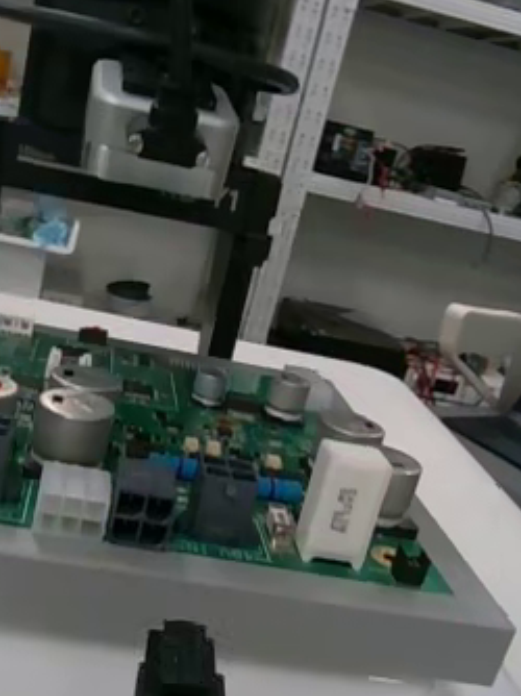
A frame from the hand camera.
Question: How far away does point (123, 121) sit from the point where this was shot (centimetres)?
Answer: 21.7 centimetres

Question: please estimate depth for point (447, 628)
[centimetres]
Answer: 16.3 centimetres

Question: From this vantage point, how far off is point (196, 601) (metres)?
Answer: 0.153 metres

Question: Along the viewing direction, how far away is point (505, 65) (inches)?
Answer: 117.0 inches

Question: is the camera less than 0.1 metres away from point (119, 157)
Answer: No

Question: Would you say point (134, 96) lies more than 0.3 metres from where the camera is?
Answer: No

